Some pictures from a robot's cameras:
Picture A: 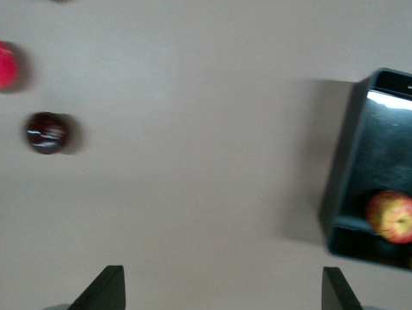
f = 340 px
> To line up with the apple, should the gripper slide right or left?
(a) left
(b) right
(b)
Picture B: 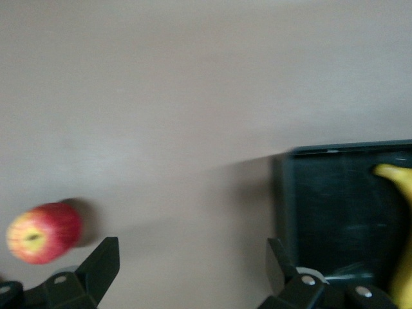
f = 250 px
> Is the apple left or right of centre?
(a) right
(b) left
(b)
